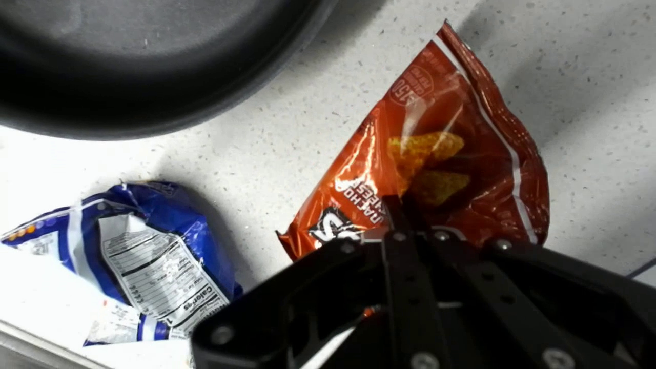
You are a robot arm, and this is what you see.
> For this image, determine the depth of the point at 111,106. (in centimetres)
20.9
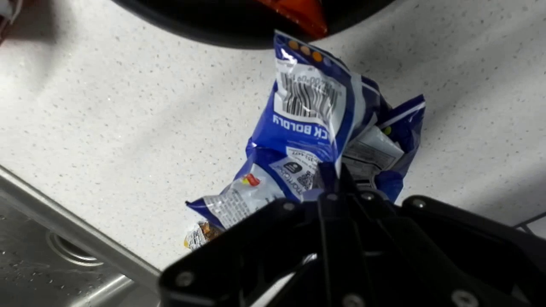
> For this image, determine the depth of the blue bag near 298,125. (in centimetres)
16.6
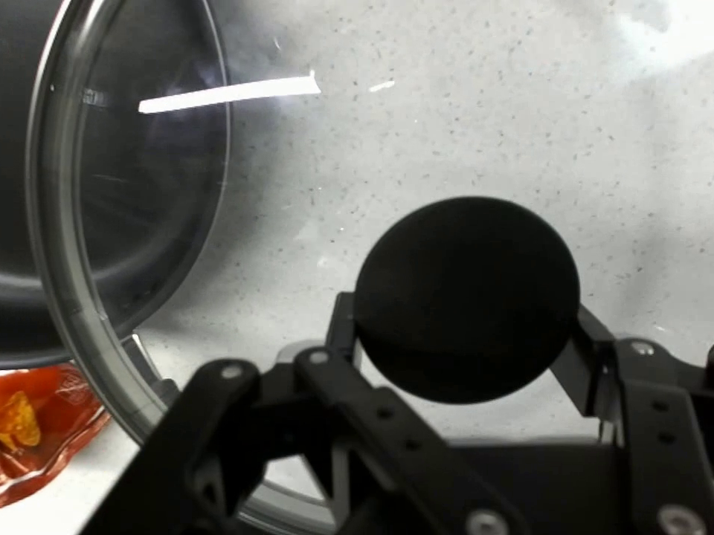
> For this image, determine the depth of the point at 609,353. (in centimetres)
12.6
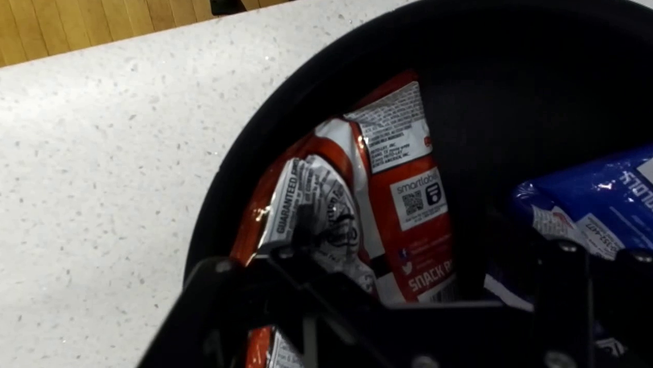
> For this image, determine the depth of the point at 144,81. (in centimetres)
20.5
